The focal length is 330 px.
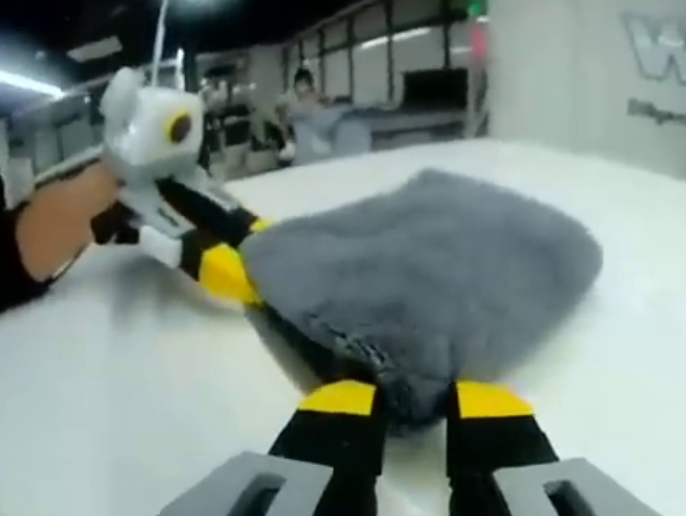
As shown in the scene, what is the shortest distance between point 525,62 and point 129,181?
292.9cm

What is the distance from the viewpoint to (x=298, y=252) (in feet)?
0.64

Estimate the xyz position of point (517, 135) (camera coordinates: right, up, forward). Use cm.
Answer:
(150.4, 106.5, 244.2)

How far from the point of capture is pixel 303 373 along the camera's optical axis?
0.556 feet

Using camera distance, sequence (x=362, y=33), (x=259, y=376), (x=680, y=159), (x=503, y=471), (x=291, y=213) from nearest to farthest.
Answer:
(x=503, y=471) → (x=259, y=376) → (x=291, y=213) → (x=680, y=159) → (x=362, y=33)

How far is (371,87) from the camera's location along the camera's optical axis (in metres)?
4.33

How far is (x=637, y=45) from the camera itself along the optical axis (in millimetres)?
1241

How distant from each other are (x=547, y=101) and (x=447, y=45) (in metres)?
1.65

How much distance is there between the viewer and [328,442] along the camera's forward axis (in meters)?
0.07

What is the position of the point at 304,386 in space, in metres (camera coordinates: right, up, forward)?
(-0.021, -0.066, 0.161)

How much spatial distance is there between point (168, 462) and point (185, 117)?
0.23 meters

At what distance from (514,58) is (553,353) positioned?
9.633 feet

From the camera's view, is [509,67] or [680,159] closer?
[680,159]

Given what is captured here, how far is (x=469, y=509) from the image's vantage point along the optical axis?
0.05 m

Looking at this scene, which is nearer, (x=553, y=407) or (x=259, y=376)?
(x=553, y=407)

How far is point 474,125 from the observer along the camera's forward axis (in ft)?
8.39

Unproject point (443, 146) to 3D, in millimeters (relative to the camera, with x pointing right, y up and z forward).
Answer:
(252, 285, 783)

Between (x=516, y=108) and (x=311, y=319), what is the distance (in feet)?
9.69

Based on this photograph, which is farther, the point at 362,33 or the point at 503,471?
the point at 362,33

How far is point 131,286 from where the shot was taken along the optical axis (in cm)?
27.1

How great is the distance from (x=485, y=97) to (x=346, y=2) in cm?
304.6

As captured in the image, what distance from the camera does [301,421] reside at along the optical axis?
8.1 centimetres

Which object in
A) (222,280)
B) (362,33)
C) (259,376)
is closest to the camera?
(259,376)
